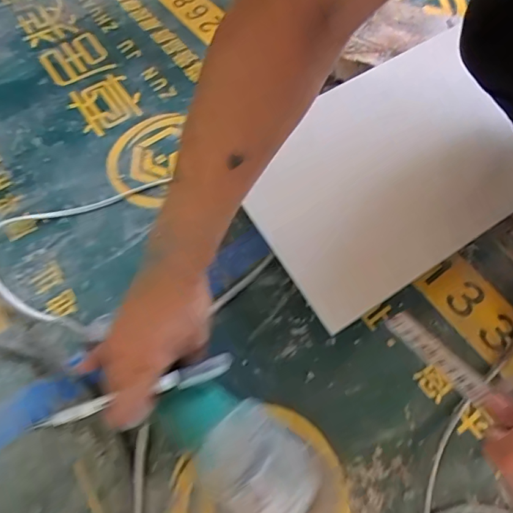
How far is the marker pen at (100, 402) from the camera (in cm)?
38.5
